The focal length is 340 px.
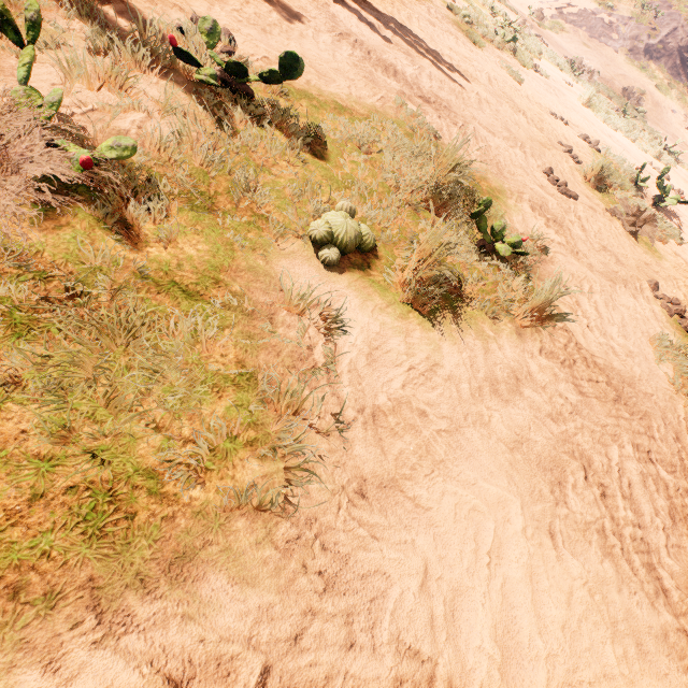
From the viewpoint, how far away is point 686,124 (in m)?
21.5

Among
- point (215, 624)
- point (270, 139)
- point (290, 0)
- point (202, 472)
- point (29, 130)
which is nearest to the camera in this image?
point (215, 624)

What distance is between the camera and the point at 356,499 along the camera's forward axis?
1476 millimetres

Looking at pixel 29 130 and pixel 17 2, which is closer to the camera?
pixel 29 130

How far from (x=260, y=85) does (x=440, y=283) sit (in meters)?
2.28

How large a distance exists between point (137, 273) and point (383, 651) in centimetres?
183

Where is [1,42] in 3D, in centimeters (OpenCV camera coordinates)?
(-191, -169, 192)

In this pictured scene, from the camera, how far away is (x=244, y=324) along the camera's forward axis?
5.52 ft

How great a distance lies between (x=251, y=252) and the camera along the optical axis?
1.93m

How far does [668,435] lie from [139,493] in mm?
3728

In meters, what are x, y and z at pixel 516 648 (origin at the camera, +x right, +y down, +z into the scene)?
(0.73, 1.29, 1.46)

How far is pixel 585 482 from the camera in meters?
2.10

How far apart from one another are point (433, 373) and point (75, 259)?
73.7 inches

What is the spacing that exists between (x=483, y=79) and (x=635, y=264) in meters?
4.81

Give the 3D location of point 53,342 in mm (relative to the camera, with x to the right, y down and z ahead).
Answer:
(-1010, -6, 1195)

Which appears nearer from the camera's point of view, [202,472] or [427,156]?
[202,472]

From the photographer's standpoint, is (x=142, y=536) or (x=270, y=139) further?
(x=270, y=139)

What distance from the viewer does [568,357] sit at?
278 centimetres

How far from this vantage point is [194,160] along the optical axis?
6.95ft

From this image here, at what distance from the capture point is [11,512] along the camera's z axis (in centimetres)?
103

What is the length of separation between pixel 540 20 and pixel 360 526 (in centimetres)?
2895

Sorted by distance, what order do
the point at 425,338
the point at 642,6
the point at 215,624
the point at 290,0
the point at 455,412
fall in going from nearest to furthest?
the point at 215,624, the point at 455,412, the point at 425,338, the point at 290,0, the point at 642,6

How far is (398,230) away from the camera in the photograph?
2584mm
